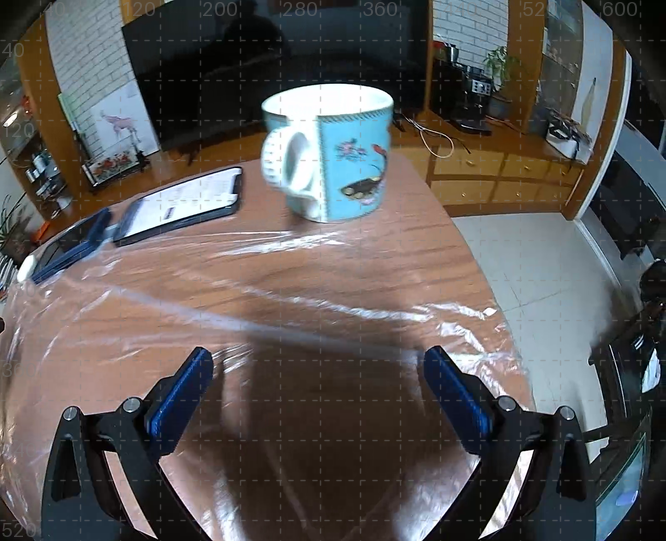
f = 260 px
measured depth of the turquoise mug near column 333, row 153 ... 0.131 meters
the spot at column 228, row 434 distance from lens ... 0.103 meters
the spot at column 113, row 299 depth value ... 0.156 meters
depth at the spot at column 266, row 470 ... 0.092 meters
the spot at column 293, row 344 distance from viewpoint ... 0.129 meters
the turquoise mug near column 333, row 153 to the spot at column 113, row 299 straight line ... 0.196 meters
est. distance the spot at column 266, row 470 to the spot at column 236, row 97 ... 1.141 meters
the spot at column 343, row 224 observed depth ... 0.176 meters
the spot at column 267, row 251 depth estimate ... 0.167 meters
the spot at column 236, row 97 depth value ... 0.806 meters
